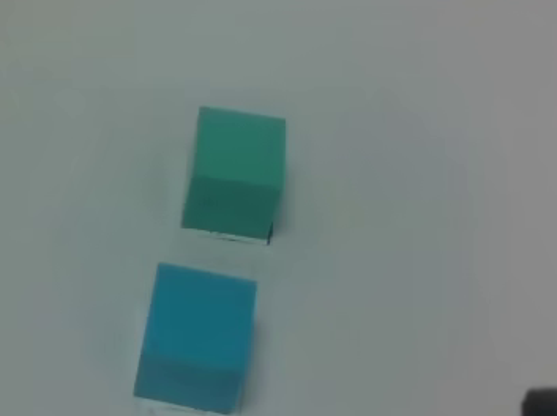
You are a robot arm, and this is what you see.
Range to the sky-blue block?
a) 186 mm
b) 360 mm
b) 360 mm
From this photo, how wide is the sky-blue block?
a) 189 mm
b) 88 mm
c) 19 mm
d) 41 mm
d) 41 mm
